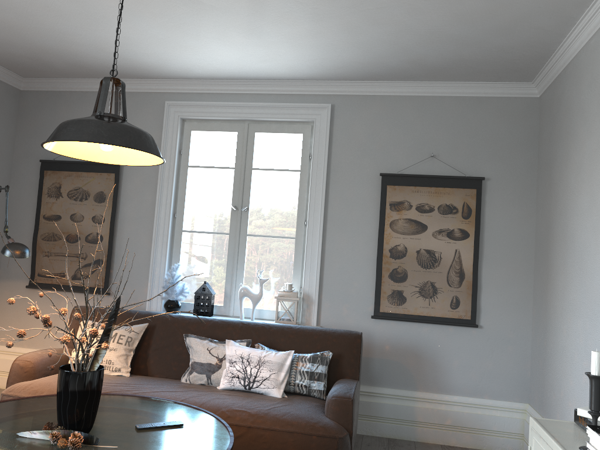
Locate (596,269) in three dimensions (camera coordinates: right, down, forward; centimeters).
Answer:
(154, 25, 270)

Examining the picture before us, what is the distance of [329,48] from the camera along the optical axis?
3566 mm

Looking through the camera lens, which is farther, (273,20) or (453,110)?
(453,110)

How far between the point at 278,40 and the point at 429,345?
248cm

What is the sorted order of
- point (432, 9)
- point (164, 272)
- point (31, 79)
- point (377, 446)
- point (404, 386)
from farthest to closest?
point (31, 79) > point (164, 272) > point (404, 386) > point (377, 446) > point (432, 9)

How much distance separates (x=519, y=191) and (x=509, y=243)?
15.7 inches

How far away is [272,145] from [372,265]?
4.23ft

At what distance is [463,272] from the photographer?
3.92 m

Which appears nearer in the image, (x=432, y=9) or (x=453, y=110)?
(x=432, y=9)

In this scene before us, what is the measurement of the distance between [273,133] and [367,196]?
96 centimetres

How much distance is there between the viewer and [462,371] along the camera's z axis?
3.90m

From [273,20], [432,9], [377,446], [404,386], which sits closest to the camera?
[432,9]

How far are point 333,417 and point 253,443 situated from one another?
1.51 feet

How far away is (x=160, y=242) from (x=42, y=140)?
4.89ft

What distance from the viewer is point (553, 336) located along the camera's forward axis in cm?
334

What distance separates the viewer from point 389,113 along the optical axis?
416cm

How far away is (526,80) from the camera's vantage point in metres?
3.89

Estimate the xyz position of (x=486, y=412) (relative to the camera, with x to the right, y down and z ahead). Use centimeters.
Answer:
(137, 140, 382)

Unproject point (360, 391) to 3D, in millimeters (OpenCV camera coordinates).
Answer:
(466, 1306, 3989)

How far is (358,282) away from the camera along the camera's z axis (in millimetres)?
4084

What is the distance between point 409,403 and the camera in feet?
12.8

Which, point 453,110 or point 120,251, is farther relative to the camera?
point 120,251

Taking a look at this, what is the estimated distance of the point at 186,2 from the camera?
10.0ft
